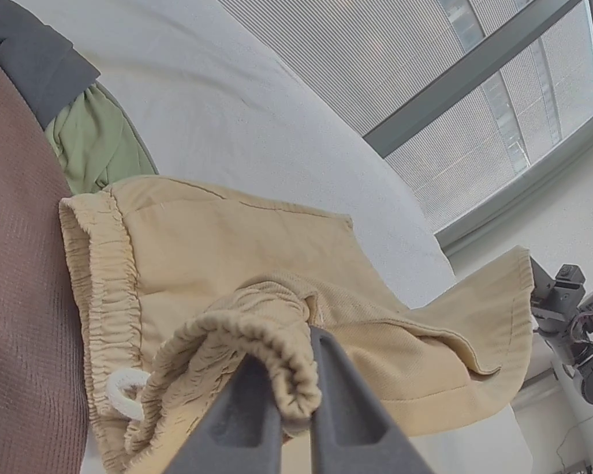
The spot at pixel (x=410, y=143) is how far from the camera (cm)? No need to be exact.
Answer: Somewhere near 146 cm.
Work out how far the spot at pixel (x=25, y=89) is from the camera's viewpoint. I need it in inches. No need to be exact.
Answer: I'd estimate 5 in.
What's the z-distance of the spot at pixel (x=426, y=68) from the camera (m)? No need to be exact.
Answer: Maybe 1.22 m.
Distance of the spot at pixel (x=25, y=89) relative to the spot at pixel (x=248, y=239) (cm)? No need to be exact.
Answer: Roughly 22 cm.
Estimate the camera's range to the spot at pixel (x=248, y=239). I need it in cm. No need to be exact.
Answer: 28 cm from the camera.
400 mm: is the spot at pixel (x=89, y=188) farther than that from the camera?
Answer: No.
